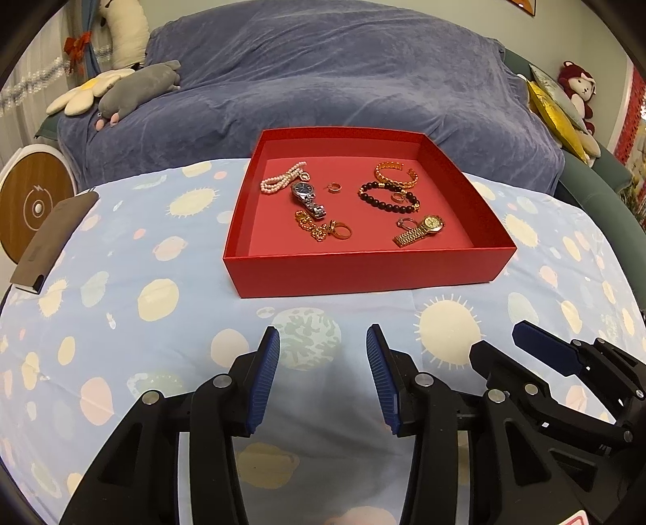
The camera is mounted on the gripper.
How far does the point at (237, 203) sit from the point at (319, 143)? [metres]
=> The distance is about 0.193 m.
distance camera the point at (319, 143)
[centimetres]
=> It's roughly 32.4 cm from the lens.
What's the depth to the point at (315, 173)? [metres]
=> Roughly 0.313 m.
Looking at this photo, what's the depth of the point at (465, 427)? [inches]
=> It's 2.5 in away.
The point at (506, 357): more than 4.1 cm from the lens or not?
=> yes
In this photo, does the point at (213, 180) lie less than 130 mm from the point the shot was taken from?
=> no
